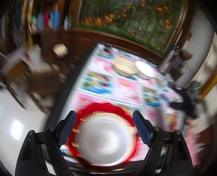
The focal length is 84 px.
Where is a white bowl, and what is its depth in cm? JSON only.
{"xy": [145, 70], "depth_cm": 51.9}
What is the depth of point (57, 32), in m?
0.968
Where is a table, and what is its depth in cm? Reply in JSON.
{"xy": [126, 89], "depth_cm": 38.1}
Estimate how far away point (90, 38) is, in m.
1.210
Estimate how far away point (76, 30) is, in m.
1.078
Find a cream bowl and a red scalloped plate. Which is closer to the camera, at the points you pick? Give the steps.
Cream bowl: at (124, 67), depth ≈ 50.6 cm
Red scalloped plate: at (112, 107), depth ≈ 25.3 cm
Comparison: 25.3 < 50.6
Closer: red scalloped plate
